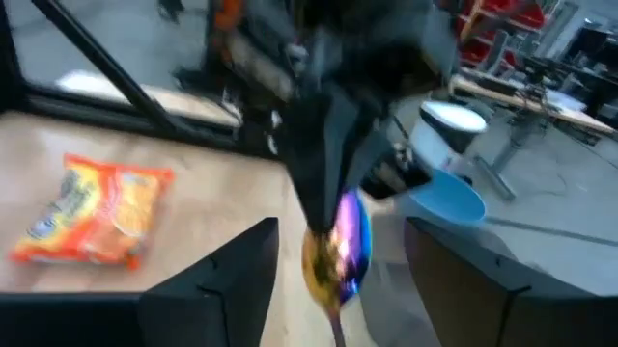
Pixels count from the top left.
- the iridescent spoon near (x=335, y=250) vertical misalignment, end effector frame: 33 mm down
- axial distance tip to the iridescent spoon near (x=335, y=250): 34 mm
